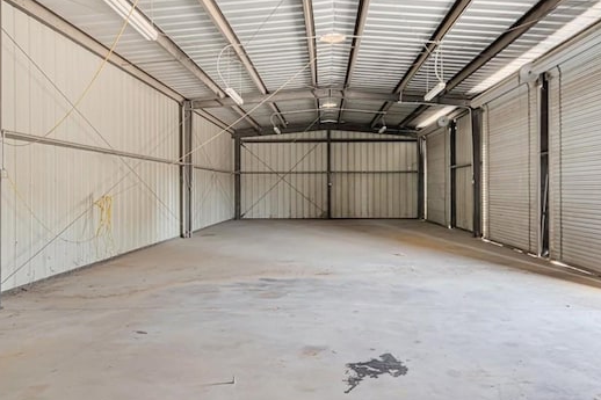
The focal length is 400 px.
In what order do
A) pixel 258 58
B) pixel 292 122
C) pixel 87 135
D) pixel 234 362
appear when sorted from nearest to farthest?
pixel 234 362
pixel 87 135
pixel 258 58
pixel 292 122

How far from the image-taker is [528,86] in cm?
759

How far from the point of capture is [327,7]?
242 inches

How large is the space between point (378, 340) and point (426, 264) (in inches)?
148

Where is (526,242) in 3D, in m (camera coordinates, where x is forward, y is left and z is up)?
(8.03, -4.60, -0.87)

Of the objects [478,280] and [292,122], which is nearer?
[478,280]

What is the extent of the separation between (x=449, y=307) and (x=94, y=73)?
6.62 meters

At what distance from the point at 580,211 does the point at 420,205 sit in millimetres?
10840

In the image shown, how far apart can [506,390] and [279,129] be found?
1445 centimetres

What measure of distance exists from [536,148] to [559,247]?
1884 mm

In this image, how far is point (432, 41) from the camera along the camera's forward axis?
6888 millimetres

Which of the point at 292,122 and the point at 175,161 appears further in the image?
the point at 292,122

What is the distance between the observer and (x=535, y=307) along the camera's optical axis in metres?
4.35

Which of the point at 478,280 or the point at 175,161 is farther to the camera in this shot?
the point at 175,161

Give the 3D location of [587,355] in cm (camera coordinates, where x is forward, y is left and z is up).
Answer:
(310, -226, -122)

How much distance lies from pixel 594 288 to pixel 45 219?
7527 mm

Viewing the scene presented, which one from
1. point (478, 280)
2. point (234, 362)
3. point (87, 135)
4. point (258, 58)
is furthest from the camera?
point (258, 58)

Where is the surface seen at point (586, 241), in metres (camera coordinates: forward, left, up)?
(6.07, -4.43, -0.64)

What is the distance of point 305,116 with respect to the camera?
15.3 meters

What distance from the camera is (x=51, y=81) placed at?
5.87m

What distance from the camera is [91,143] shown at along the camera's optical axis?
6.88m

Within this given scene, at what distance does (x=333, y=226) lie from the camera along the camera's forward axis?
46.2 feet

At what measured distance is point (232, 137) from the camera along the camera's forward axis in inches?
667
